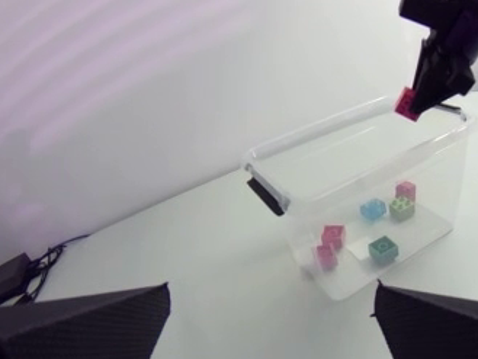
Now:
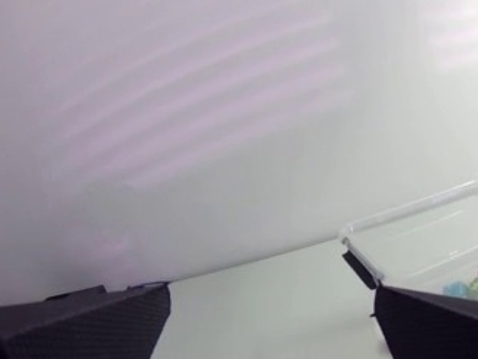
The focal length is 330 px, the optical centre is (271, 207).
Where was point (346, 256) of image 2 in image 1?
[251, 183]
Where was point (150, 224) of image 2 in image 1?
[58, 179]
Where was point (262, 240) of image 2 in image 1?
[172, 176]
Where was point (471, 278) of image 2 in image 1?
[390, 196]
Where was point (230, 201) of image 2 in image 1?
[134, 141]
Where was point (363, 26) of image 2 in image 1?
out of view
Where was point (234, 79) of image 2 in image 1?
[128, 15]
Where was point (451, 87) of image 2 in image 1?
[359, 7]
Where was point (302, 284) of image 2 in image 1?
[216, 216]
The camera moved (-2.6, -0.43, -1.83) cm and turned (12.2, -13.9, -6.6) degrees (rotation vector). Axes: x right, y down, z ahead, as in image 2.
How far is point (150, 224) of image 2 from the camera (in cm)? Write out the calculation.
Same point in image 1: (58, 179)
Lens distortion: too large to triangulate
Depth: about 85.3 cm
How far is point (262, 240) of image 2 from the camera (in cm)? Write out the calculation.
Same point in image 1: (172, 176)
Lens distortion: small
With the camera's turn undone = (172, 176) rotated by (-12.2, 13.9, 6.6) degrees = (255, 240)
Shift in x = 255 - 262 = -7 px, too small to triangulate
Depth: about 88.1 cm
